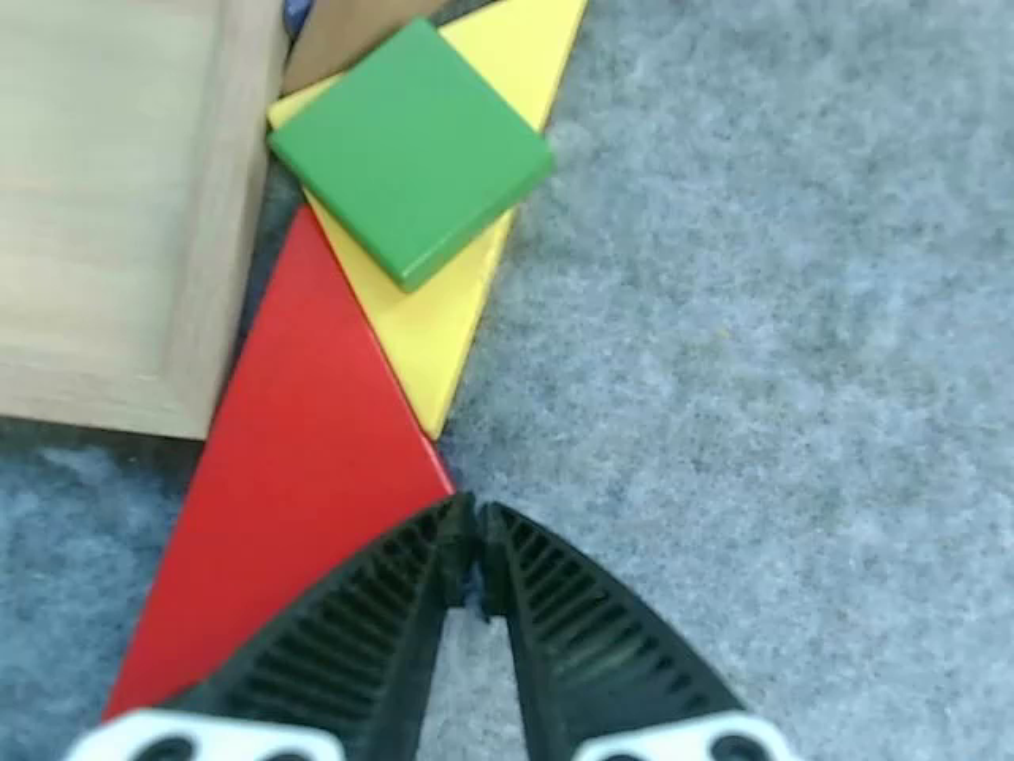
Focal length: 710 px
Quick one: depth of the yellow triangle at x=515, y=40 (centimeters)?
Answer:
13.5 cm
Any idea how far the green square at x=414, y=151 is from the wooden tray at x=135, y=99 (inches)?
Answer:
2.2 in
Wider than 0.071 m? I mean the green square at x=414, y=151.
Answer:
No
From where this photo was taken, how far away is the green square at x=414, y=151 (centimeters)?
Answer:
11.9 cm
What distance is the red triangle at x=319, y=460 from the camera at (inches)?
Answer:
4.7 in
